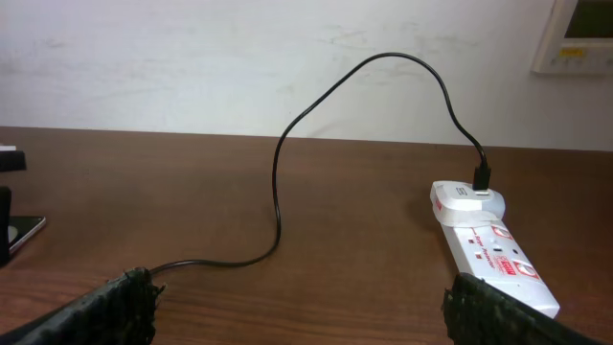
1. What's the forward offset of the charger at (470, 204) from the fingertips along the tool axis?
233 millimeters
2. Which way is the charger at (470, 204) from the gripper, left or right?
right
